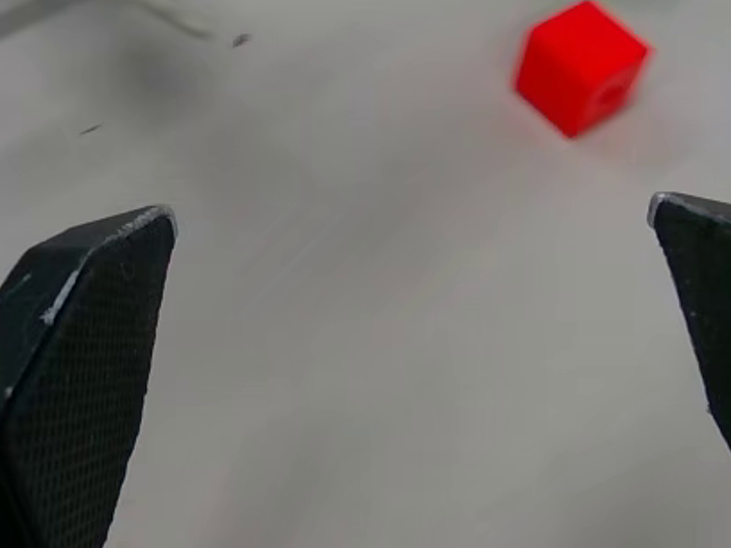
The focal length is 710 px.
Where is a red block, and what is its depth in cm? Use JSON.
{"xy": [581, 65], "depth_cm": 21.9}
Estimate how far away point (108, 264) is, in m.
0.078
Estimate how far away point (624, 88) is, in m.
0.229
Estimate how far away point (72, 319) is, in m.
0.067
